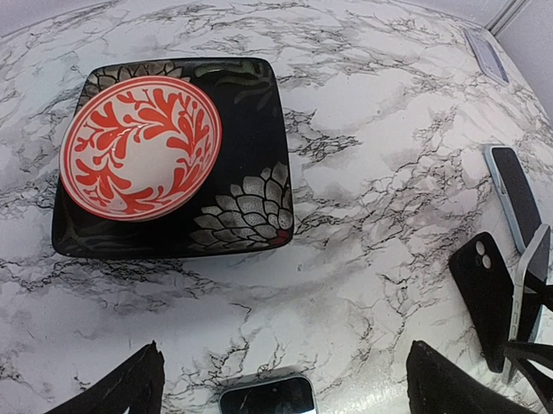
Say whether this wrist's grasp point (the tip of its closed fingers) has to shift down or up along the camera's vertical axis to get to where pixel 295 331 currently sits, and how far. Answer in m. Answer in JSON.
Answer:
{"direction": "down", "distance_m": 0.039}

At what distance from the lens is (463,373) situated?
6.5 cm

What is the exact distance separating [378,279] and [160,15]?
410 mm

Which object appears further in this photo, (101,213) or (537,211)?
(537,211)

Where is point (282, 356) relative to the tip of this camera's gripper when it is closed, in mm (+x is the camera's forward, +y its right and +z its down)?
(112, 0, 57)

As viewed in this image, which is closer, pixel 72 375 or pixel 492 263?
pixel 72 375

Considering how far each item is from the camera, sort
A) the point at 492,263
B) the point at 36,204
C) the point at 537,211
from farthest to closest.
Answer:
the point at 537,211
the point at 492,263
the point at 36,204

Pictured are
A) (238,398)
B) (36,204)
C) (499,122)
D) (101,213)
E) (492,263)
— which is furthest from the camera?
(499,122)

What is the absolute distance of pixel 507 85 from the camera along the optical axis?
0.419 meters

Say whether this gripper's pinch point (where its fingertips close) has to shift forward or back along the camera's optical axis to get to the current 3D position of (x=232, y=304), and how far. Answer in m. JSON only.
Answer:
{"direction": "forward", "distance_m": 0.119}

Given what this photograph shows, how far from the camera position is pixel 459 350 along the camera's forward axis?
0.755 ft

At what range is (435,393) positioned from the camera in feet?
0.231

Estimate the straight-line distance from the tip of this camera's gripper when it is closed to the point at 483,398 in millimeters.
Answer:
65

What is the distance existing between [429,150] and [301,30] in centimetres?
22.5

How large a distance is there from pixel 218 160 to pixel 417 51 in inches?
14.41

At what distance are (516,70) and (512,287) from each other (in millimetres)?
543

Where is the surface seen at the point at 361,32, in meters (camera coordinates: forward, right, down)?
(0.361, 0.117, -0.265)

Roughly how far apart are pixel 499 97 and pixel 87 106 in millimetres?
593

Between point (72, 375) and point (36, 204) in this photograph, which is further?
point (36, 204)

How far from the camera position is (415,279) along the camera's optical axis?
0.808 feet

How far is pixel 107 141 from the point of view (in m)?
0.198

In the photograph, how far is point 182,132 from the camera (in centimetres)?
21.6

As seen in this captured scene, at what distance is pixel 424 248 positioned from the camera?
259 mm

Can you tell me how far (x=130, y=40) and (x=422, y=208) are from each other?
0.387 meters

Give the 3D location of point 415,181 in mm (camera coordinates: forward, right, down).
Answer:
(283, 139, -33)

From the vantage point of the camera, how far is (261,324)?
0.211 metres

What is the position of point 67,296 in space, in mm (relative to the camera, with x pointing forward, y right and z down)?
(186, -174, 68)
